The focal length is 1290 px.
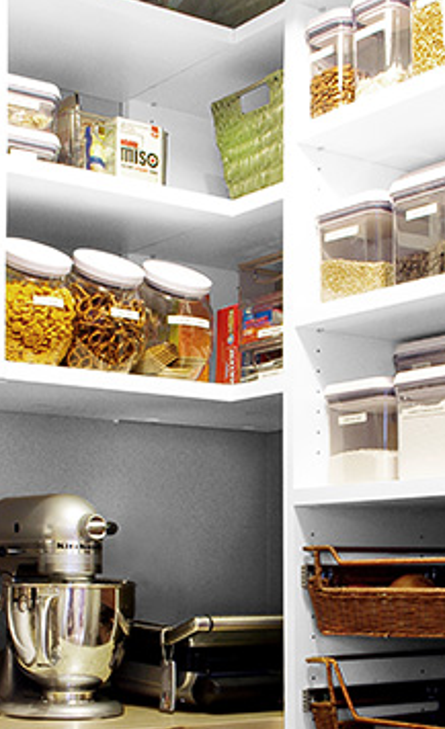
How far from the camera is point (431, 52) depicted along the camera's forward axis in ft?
6.71

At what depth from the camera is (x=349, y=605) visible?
2.08 metres

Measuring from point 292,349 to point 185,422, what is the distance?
50 centimetres

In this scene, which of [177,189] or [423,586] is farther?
[177,189]

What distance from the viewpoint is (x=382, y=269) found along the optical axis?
2.18 m

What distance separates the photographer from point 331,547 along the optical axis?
220cm

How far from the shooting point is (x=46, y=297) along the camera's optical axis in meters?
2.18

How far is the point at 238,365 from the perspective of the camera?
2462 mm

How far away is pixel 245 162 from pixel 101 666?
3.26ft

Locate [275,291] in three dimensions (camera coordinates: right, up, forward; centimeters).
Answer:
(10, 14, 249)

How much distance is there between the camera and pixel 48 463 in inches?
101

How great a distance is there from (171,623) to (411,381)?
92cm

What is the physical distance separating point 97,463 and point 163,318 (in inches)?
15.9

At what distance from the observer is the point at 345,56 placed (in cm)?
224

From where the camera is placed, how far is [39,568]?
2.20m

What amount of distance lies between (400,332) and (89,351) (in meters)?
0.55

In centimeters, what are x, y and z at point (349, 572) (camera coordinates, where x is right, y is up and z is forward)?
(22, -36, 222)

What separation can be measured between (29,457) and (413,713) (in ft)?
2.95

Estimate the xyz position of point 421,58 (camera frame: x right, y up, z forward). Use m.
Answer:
(0.31, 0.47, 2.06)

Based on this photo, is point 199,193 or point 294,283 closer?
point 294,283

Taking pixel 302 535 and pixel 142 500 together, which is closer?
pixel 302 535
